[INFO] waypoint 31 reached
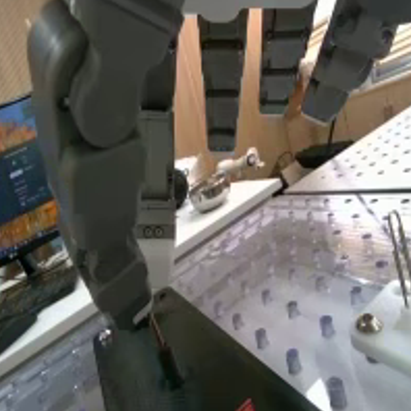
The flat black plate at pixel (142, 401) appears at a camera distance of 13.6 centimeters.
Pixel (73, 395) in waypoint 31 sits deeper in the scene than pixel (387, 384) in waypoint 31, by 8.2 centimeters.
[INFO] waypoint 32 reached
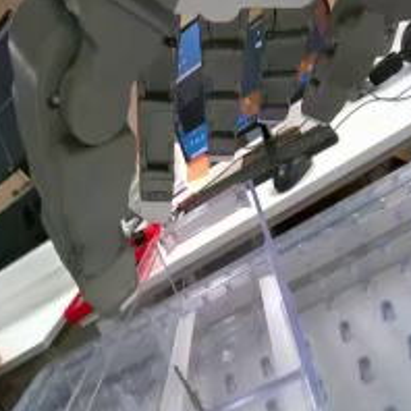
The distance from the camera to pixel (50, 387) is 31.2 centimeters.
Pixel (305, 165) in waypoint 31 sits 251.6 centimeters from the camera.
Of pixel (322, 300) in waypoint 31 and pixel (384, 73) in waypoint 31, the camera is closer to pixel (322, 300) in waypoint 31.
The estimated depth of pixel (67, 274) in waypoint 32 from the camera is 95.0 centimeters.
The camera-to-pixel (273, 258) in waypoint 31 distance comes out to 22.8 centimeters.
